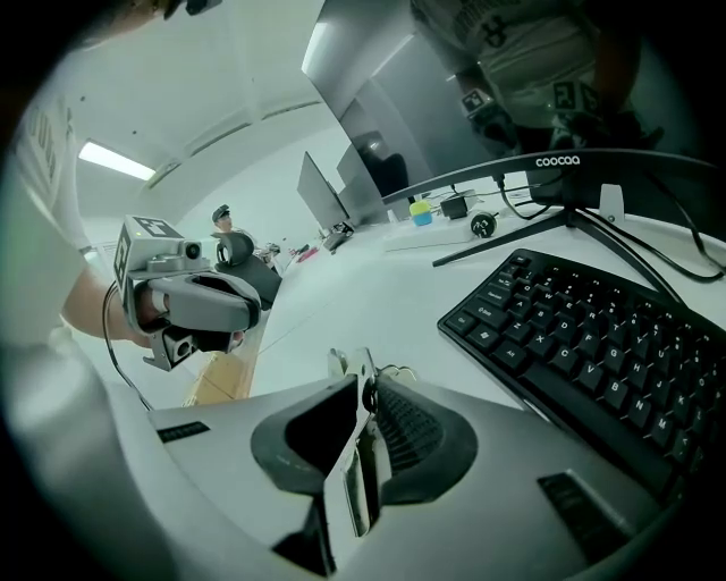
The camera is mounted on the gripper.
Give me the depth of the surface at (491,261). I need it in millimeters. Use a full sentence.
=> The surface at (491,261) has a depth from the camera of 193 millimeters.
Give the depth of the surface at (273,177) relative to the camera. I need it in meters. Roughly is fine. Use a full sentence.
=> In camera coordinates, the surface at (273,177) has a depth of 2.50 meters.
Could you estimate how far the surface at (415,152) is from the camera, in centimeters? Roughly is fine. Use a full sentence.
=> The camera sees the surface at (415,152) at a depth of 20 centimeters.
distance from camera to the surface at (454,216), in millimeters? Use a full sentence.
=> From the viewpoint of this photo, the surface at (454,216) is 291 millimeters away.
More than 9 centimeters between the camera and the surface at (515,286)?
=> yes
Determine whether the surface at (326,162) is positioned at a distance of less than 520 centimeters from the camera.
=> yes
